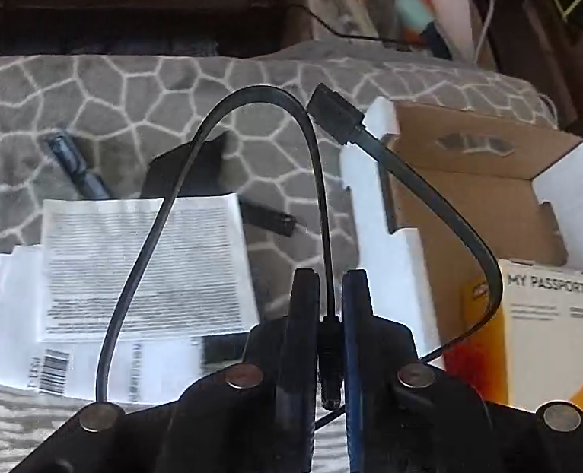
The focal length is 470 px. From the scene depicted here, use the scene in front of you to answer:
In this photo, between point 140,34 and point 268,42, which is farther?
point 268,42

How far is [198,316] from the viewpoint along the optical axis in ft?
0.688

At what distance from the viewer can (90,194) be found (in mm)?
236

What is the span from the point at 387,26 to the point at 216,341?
560 mm

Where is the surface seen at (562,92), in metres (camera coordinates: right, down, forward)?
(0.370, -0.187, 0.543)

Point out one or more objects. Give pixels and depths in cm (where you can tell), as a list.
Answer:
- black USB cable (257,93)
- cardboard box (369,208): 24.4 cm

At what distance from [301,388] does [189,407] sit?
0.020 m

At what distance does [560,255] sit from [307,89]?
22.9 cm

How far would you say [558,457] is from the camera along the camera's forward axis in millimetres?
56

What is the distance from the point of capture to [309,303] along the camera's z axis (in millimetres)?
107

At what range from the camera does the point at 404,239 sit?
0.208 metres

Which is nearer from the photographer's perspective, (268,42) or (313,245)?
(313,245)

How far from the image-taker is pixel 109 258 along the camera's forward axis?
219 mm

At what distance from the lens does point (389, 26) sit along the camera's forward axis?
0.616m

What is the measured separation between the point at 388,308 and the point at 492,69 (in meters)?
0.643

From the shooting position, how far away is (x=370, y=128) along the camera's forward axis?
9.70 inches

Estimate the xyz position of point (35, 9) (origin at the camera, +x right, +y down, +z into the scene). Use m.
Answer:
(-0.338, -0.275, 0.488)

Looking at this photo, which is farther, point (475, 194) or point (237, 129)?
point (475, 194)
